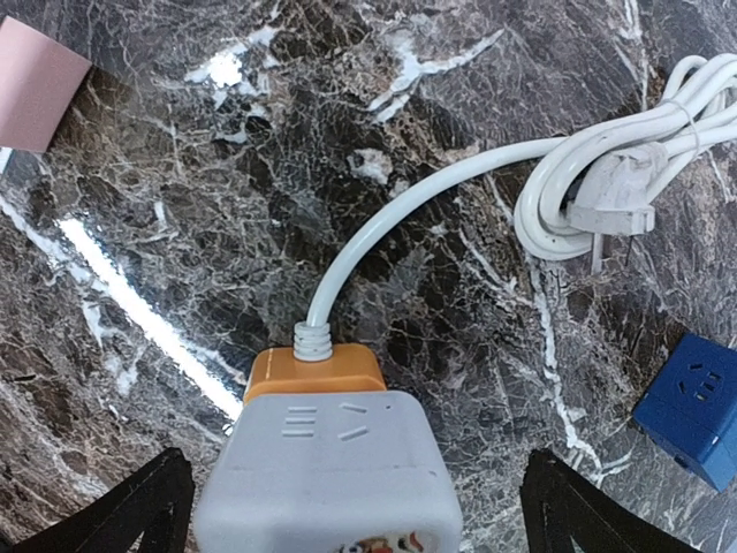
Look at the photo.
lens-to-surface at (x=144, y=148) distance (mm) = 131
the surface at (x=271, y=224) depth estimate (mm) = 142
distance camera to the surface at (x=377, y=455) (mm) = 83
